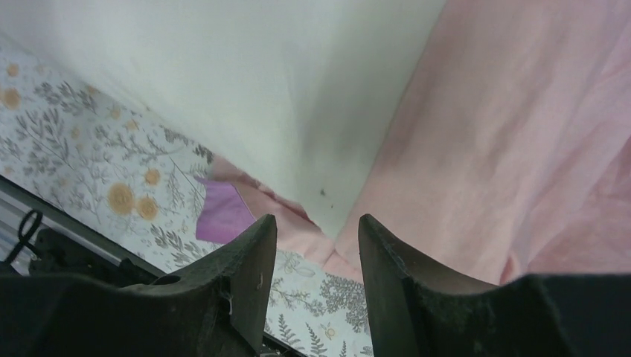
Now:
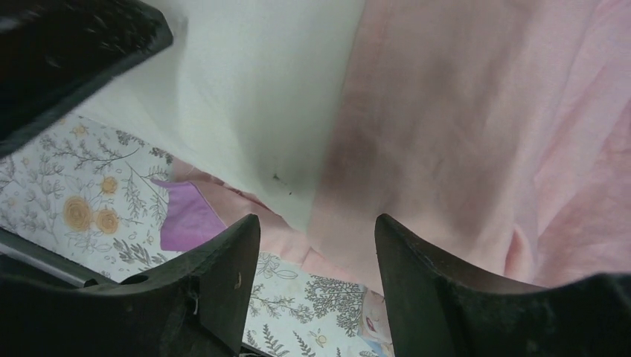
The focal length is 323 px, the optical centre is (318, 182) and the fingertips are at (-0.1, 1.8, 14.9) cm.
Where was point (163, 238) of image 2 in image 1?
[198, 229]
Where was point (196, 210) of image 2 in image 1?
[231, 207]
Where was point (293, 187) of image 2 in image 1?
[335, 202]
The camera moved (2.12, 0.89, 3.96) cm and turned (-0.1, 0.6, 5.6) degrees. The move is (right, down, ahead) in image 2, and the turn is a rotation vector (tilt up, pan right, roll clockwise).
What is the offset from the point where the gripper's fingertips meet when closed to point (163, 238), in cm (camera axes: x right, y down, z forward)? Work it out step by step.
In image 1: (198, 229)
Lens distortion: small
Without the rotation = (198, 229) rotated by (0.1, -0.6, -5.6) degrees = (199, 240)
Shift in x = 199 - 163 = 36 px
Pixels from centre = 199 - 318 = -119 px
Depth = (focal length * move right - pixels from centre * move ahead) / shift = (323 * 2.12 - (-119) * 3.96) / 36 = (684.76 - (-471.24)) / 36 = 1156 / 36 = 32.1 cm
Right of the camera ≈ -15.6 cm
Down from the camera ≈ 5.7 cm
From the fingertips = (right, down, depth) - fingertips = (-15.6, 5.7, 32.1) - (-0.1, 1.8, 14.9) = (-15.5, 3.9, 17.2) cm
Between the fingers? no
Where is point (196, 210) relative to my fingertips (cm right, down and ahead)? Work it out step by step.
In image 1: (231, 207)
Lens distortion: small
Without the rotation = (231, 207) rotated by (0.1, -0.6, -5.6) degrees = (230, 215)
Shift in x = 230 - 196 = 34 px
Pixels from centre = 230 - 318 = -88 px
Depth = (focal length * move right - pixels from centre * move ahead) / shift = (323 * 2.12 - (-88) * 3.96) / 34 = (684.76 - (-348.48)) / 34 = 1033.24 / 34 = 30.4 cm
Right of the camera = (x - centre x) * depth / focal length = (196 - 318) * 30.4 / 323 = -11.5 cm
Down from the camera = (y - centre y) * depth / focal length = (210 - 182) * 30.4 / 323 = 2.6 cm
From the fingertips = (right, down, depth) - fingertips = (-11.5, 2.6, 30.4) - (-0.1, 1.8, 14.9) = (-11.4, 0.8, 15.5) cm
Between the fingers? no
